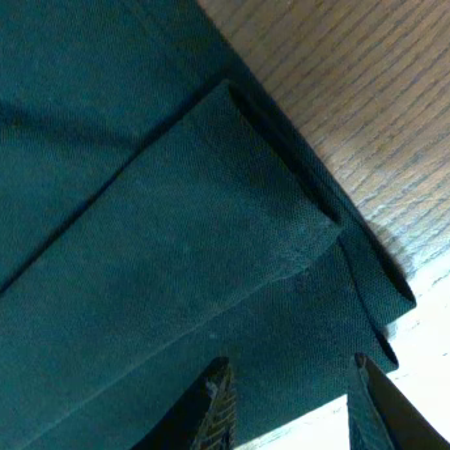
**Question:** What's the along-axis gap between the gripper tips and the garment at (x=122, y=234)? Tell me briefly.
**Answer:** Estimated 8.0 cm.

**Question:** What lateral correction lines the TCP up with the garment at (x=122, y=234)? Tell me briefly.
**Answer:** 6.6 cm left, approximately.

